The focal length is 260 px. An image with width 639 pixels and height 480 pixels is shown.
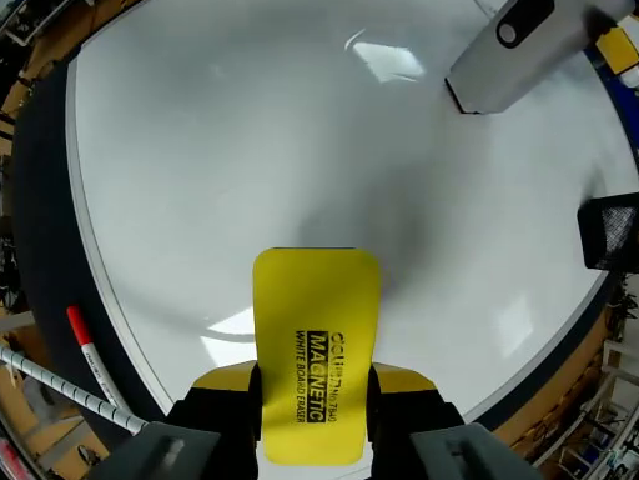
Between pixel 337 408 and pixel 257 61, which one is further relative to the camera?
pixel 257 61

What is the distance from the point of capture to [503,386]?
177 mm

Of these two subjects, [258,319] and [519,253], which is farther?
[519,253]

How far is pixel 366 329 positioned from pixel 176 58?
0.847 feet

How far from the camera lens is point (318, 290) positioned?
0.088m

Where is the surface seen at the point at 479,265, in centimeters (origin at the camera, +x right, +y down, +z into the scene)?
(12.5, 1.8, 17.7)

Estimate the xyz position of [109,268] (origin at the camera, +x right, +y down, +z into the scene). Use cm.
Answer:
(-16.8, 2.0, 16.0)

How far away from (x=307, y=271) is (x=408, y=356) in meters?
0.130

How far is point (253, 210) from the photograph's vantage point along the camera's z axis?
0.552 feet

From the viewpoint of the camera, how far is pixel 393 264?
17.2 centimetres

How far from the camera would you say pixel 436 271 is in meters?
0.174

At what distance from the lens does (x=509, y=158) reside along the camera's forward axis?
0.600ft

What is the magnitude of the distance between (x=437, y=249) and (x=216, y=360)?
177 mm

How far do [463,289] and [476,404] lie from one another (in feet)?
0.386

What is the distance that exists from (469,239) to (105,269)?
0.288 metres

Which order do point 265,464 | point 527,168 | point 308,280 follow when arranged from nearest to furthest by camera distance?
point 308,280, point 265,464, point 527,168

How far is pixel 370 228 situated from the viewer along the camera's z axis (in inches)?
6.78

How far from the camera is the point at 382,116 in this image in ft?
0.577

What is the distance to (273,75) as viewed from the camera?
17.3 centimetres

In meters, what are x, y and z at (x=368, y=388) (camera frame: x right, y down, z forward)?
(0.020, 0.058, 0.090)

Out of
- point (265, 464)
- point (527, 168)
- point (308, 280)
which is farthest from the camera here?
point (527, 168)

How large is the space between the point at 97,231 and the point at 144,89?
0.131 meters

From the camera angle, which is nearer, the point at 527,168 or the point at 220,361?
the point at 220,361
